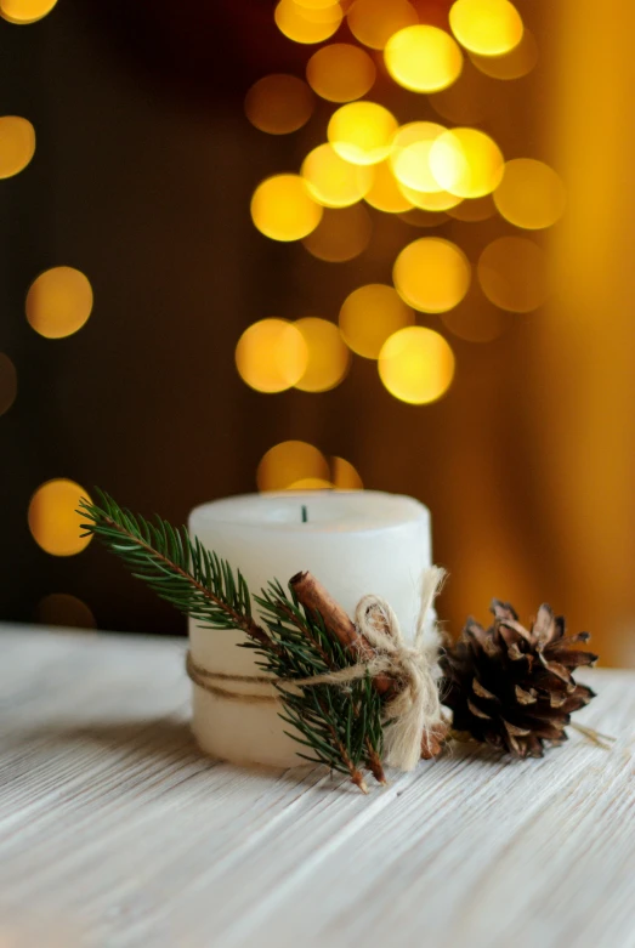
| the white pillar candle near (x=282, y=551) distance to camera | 43 cm |
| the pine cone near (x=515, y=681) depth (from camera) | 43 cm |
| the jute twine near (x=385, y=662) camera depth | 42 cm |
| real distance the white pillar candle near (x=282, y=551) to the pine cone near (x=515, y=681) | 8 cm |
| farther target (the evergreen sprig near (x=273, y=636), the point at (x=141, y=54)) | the point at (x=141, y=54) |
